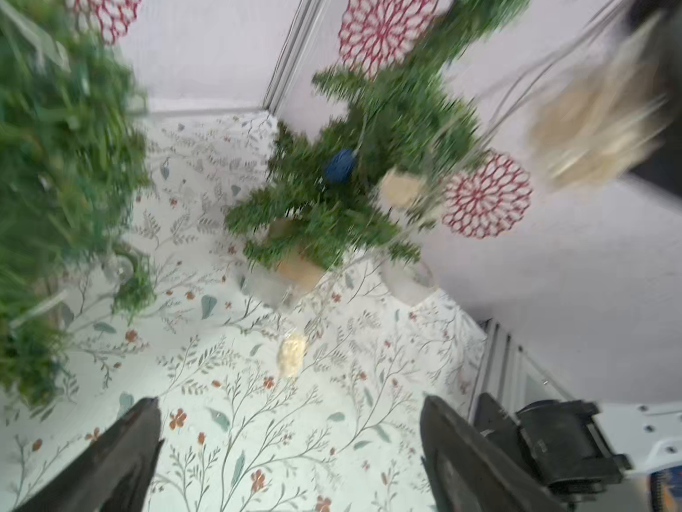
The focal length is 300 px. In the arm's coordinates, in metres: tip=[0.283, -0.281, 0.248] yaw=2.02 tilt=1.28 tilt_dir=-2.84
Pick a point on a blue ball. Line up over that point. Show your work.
Blue ball: at (340, 166)
Where the gripper would land: (176, 502)
Gap right in the picture ≈ 0.064 m
Gap up in the picture ≈ 0.229 m
Picture right, in the arm's axes = (cos(yaw), sin(yaw)) = (cos(2.02), sin(2.02)) = (-0.434, 0.901)
Picture up, in the arm's axes = (-sin(yaw), cos(yaw)) = (-0.901, -0.434)
Move = gap right * picture right + gap up * picture up = 0.064 * (-0.434, 0.901) + 0.229 * (-0.901, -0.434) = (-0.234, -0.042) m
New position = tip + move = (0.283, -0.281) + (-0.234, -0.042) = (0.049, -0.323) m
Distance to move = sqrt((-0.234)^2 + (-0.042)^2) = 0.238 m
Already lined up (within 0.02 m)? 0.238 >= 0.02, so no
